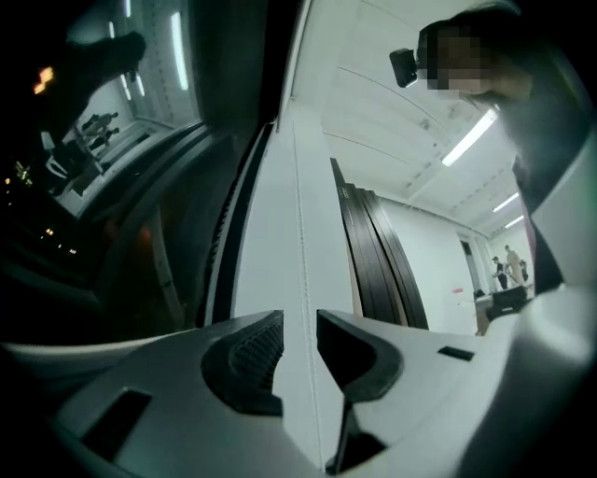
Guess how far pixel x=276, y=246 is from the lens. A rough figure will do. 32 cm.
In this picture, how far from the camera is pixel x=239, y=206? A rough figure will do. 31 cm.
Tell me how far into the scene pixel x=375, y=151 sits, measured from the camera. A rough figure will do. 156 cm.
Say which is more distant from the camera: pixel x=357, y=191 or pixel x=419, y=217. Pixel x=419, y=217.
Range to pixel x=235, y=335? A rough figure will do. 6 cm.
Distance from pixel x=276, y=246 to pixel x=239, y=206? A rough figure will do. 13 cm.
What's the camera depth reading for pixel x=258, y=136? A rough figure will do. 42 cm.
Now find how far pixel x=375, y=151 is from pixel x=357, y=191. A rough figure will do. 140 cm.
